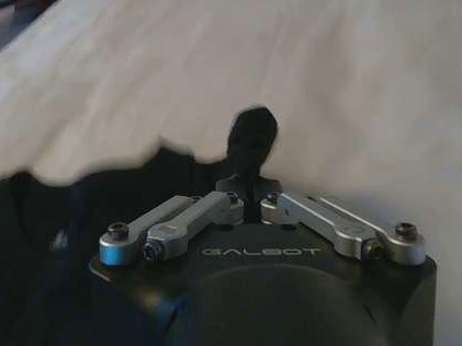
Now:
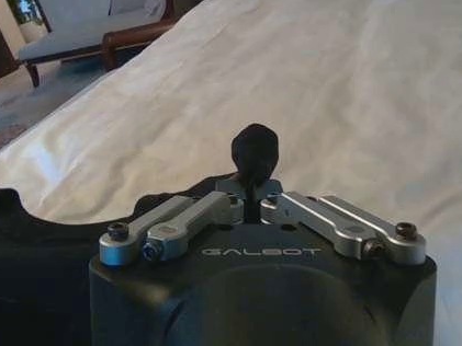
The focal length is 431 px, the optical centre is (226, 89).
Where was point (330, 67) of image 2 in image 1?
[309, 3]
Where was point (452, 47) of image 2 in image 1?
out of view
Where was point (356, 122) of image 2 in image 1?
[366, 119]
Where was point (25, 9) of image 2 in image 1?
out of view
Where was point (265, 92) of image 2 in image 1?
[207, 59]
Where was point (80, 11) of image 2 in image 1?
out of view
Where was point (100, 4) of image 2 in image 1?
out of view
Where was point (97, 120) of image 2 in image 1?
out of view
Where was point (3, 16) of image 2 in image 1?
out of view
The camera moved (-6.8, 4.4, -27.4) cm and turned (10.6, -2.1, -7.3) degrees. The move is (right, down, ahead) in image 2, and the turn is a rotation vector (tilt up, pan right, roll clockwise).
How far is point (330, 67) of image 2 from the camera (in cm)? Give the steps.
In image 1: (309, 3)
Lens distortion: small
With the camera's turn undone = (309, 3) rotated by (-10.6, 2.1, 7.3) degrees = (329, 95)
Parallax in y = 95 - 67 = 28 px
Pixels from centre = 95 - 89 = 6 px
Depth = (focal length * move down - pixels from centre * move ahead) / parallax = (431 * 4.4 - 6 * (-27.4)) / 28 = (1896.4 - (-164.4)) / 28 = 2060.8 / 28 = 73.6 cm
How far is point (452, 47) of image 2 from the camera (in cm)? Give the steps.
In image 1: out of view, so can't triangulate
Depth ≈ 64.7 cm
